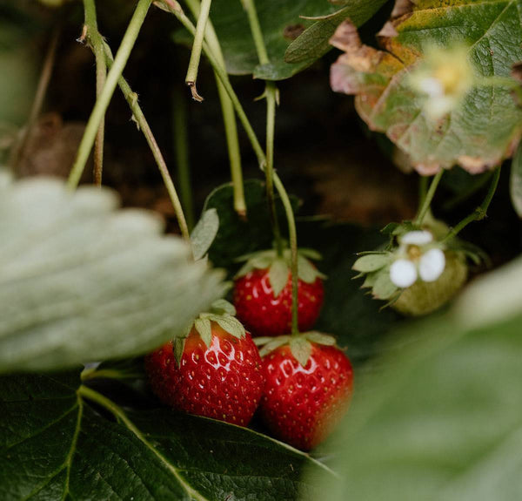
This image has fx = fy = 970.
(1) What's the camera depth reading for the green stem at (153,148), in inches?
Solution: 9
(2) Could you estimate how far the ripe red strawberry at (210,374) is from the camera, in inches?
Solution: 10
(3) Along its longest axis, how long is the strawberry calyx at (281,267), in inches?
Solution: 1
